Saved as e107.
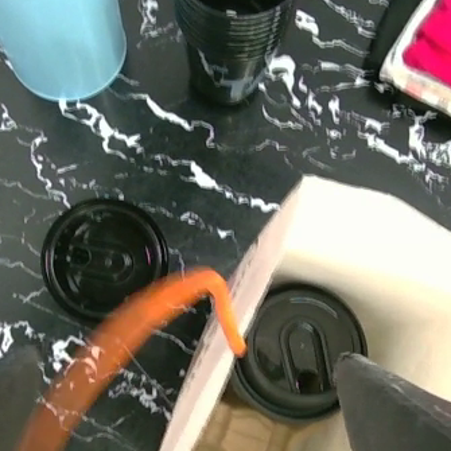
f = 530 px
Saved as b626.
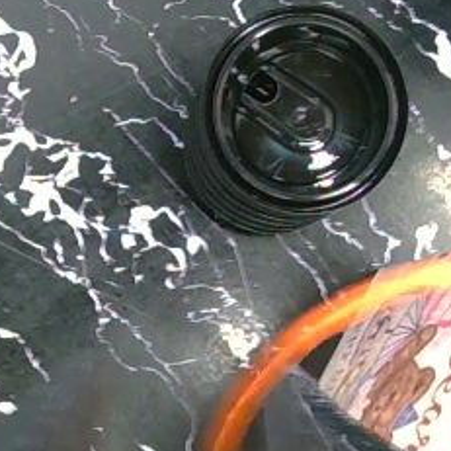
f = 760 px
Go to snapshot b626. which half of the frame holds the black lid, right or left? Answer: right
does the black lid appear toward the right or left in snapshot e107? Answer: left
